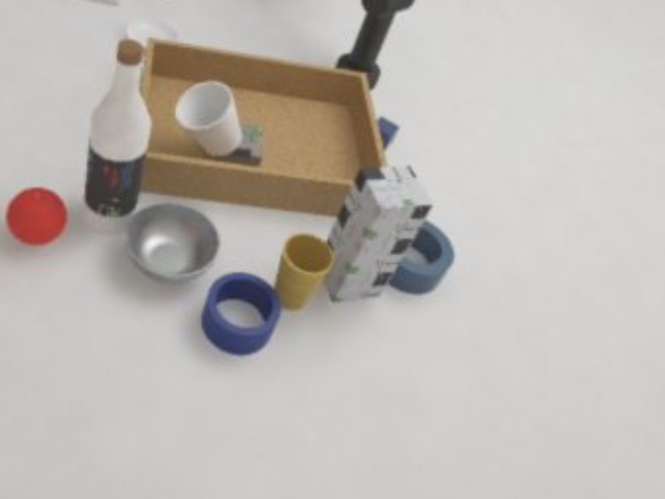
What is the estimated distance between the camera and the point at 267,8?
58.97 inches

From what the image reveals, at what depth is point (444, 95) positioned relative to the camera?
4.841 ft

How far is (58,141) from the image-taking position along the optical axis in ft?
3.53

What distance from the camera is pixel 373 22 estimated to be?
4.260 ft

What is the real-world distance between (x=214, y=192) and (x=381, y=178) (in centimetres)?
28.5

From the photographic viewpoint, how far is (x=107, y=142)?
0.86 meters

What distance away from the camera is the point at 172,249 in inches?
39.75

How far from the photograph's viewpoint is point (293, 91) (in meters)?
1.31

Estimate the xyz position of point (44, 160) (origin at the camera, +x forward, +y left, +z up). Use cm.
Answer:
(104.4, 43.8, 13.5)

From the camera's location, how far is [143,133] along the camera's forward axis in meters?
0.88

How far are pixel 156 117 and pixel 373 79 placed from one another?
0.44m

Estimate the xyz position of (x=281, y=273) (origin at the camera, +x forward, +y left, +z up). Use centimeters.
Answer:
(96.6, 7.0, -3.0)

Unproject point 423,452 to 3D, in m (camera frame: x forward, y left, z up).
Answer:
(0.941, -0.109, -0.249)

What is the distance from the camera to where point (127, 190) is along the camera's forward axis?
0.94 m

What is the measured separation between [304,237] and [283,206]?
0.16 meters
